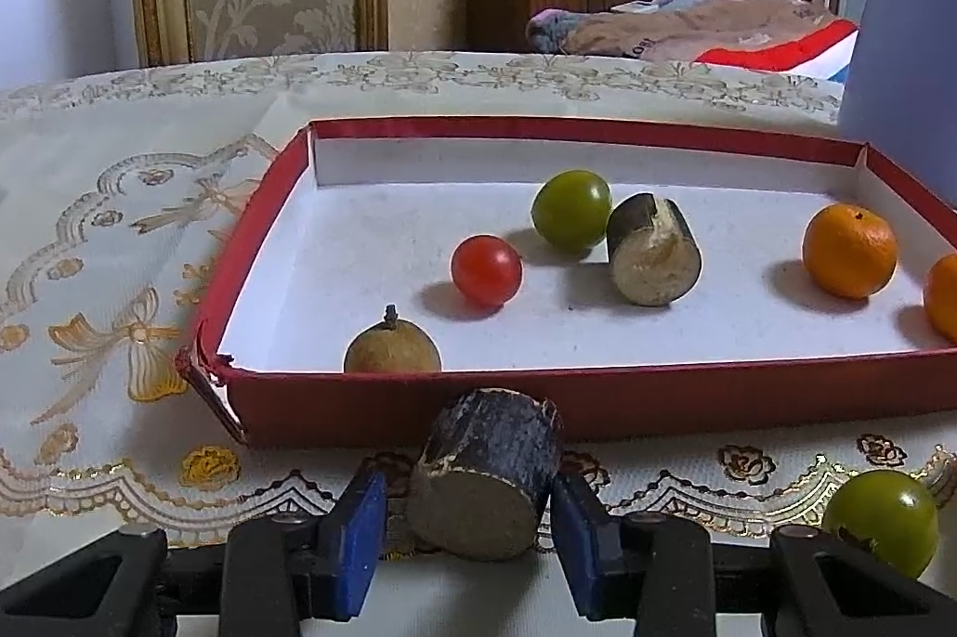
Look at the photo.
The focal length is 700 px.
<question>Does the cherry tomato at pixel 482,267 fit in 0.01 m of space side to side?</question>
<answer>no</answer>
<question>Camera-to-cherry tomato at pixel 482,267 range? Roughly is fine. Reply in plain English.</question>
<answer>The cherry tomato at pixel 482,267 lies at roughly 0.25 m from the camera.</answer>
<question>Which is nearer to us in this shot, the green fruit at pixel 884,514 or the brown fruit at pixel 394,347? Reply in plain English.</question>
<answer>Between the green fruit at pixel 884,514 and the brown fruit at pixel 394,347, the one that comes first in depth is the green fruit.</answer>
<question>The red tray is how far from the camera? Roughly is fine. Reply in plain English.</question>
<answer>Along the camera's viewing axis, the red tray is 0.32 m out.</answer>
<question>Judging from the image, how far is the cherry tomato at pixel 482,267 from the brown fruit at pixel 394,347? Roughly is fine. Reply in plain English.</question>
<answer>The distance separating the cherry tomato at pixel 482,267 and the brown fruit at pixel 394,347 is roughly 0.06 m.</answer>
